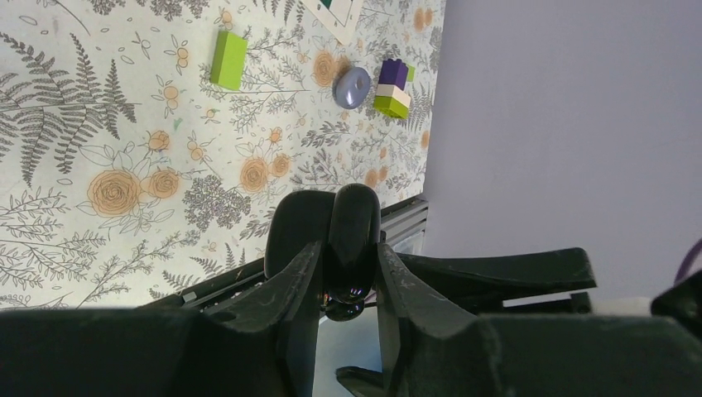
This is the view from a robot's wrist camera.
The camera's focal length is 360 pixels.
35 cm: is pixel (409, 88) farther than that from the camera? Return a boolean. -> True
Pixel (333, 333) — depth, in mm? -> About 635 mm.
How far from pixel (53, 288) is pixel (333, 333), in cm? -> About 44.5 cm.
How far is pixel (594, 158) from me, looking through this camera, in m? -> About 0.650 m.
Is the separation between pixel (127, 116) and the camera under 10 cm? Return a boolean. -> False
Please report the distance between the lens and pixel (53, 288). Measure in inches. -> About 10.8 in.
